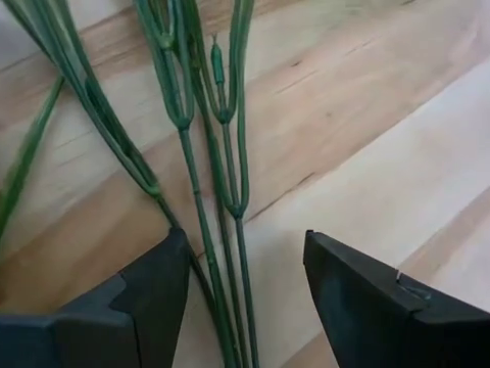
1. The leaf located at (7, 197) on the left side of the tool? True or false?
True
